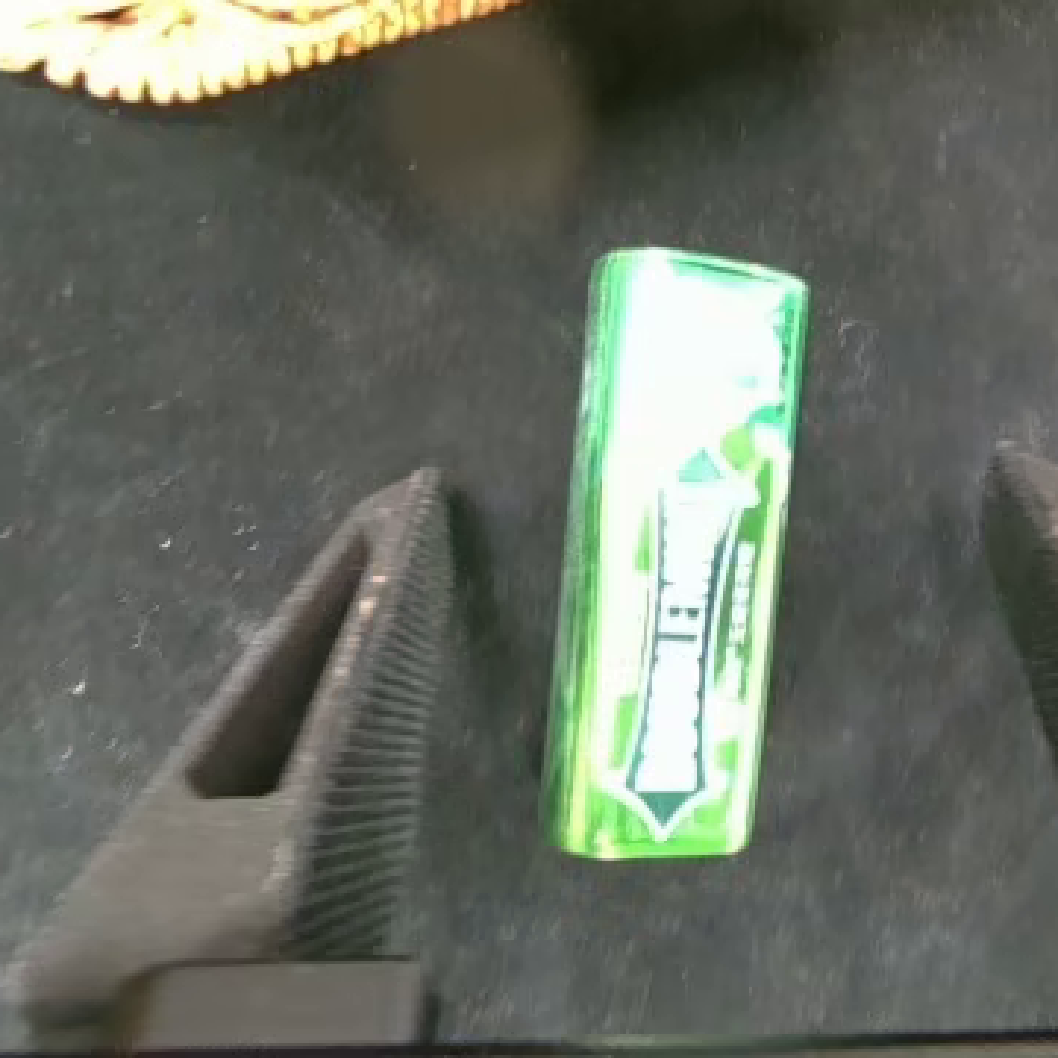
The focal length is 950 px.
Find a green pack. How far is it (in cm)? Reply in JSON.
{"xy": [697, 318], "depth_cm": 11.9}
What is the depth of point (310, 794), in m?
0.077
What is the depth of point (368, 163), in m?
0.126
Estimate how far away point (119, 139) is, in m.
0.116
